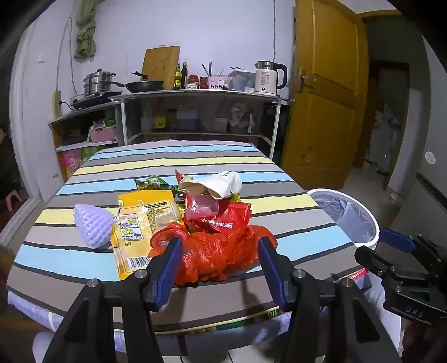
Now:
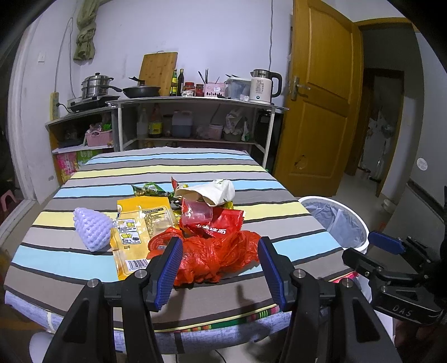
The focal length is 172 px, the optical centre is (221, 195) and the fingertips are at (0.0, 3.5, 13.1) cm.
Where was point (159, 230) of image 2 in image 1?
[162, 225]
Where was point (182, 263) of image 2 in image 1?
[185, 261]
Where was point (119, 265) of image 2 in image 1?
[120, 263]
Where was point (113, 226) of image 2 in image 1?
[113, 222]
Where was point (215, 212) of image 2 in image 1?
[222, 206]
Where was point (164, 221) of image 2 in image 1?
[167, 216]
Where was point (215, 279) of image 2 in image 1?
[221, 277]
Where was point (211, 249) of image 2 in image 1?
[217, 245]
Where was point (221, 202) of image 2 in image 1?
[228, 195]
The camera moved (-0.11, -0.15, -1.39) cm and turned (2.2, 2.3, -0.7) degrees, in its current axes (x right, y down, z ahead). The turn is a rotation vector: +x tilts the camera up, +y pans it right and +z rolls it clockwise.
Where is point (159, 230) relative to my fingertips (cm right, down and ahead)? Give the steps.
Same point in image 1: (162, 225)
Lens distortion: small
With the camera's turn undone = (162, 225) rotated by (-2.2, -2.3, 0.7) degrees = (153, 232)
Disparity in x = 153 − 159 = -6 px, too small to triangulate
Estimated depth ≈ 22.7 cm
Right of the camera ≈ -8.7 cm
Down from the camera ≈ 4.9 cm
From the fingertips = (right, down, depth) − fingertips = (-8.7, 4.9, 22.7) − (0.0, 3.5, 13.1) = (-8.7, 1.4, 9.6) cm
Would the fingertips close on that exact spot? no
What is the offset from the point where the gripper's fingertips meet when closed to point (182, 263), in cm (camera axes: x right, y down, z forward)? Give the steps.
Same point in image 1: (185, 261)
Lens distortion: small
With the camera's turn undone = (185, 261) rotated by (-2.2, -2.3, 0.7) degrees = (176, 269)
Disparity in x = 176 − 182 = -6 px, too small to triangulate
Estimated depth ≈ 15.9 cm
Right of the camera ≈ -3.9 cm
Down from the camera ≈ 6.8 cm
From the fingertips = (right, down, depth) − fingertips = (-3.9, 6.8, 15.9) − (0.0, 3.5, 13.1) = (-3.9, 3.3, 2.8) cm
Would the fingertips close on that exact spot? no
